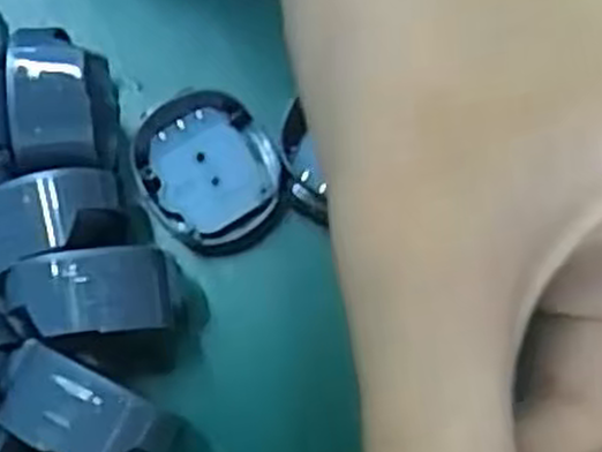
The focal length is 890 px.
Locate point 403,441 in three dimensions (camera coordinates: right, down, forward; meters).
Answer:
(0.011, 0.022, 0.093)

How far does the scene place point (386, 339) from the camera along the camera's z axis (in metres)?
0.094

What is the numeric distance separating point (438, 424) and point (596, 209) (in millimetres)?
30

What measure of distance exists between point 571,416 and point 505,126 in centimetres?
4.6

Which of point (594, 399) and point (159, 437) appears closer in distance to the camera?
point (594, 399)

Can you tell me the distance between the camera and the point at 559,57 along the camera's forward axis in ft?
0.320

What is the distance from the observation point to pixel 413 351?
0.304ft

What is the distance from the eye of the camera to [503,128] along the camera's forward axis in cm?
9.6

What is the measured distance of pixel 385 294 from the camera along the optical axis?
0.093m

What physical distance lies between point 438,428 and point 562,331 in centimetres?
4.5

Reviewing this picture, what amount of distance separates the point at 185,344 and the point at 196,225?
2.2 centimetres

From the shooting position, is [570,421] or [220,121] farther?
[220,121]

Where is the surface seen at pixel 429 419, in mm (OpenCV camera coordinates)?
(13, 20, 92)

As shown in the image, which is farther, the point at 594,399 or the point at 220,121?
the point at 220,121

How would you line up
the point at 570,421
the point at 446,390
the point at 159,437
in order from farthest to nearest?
the point at 159,437 > the point at 570,421 > the point at 446,390

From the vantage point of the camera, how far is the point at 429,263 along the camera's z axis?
93 mm

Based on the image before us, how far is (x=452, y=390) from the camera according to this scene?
91 mm

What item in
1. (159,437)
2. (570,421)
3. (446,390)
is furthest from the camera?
(159,437)

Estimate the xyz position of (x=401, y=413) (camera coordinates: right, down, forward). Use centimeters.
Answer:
(1.0, 1.9, 9.3)

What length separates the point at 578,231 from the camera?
0.099 m

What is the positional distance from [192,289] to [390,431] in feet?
0.266

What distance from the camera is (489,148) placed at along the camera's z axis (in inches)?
3.77

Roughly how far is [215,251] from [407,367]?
0.080m
